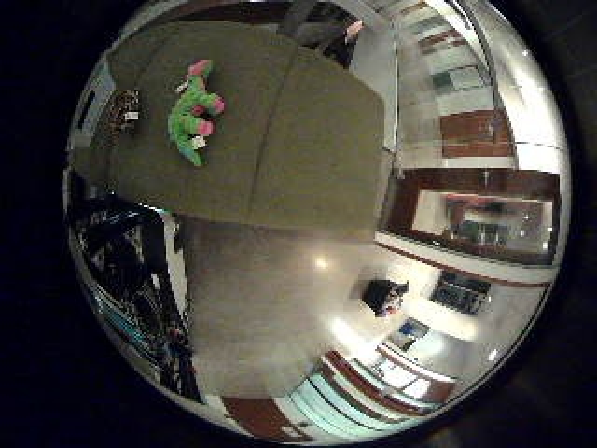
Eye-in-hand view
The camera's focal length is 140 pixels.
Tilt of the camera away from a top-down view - 29°
